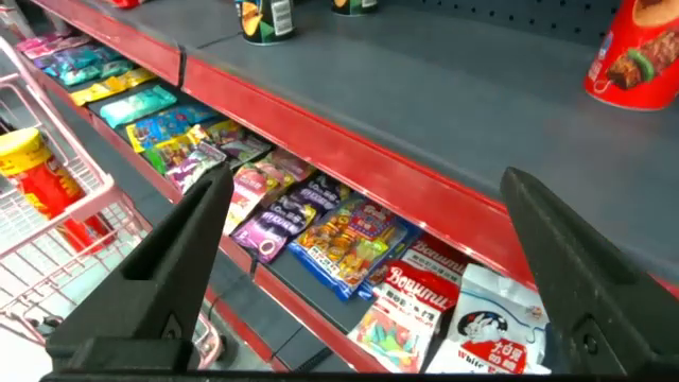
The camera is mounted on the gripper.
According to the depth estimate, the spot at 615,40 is 11.3 inches from the camera.
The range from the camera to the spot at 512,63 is 14.8 inches.
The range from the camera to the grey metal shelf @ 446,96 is 12.7 inches.
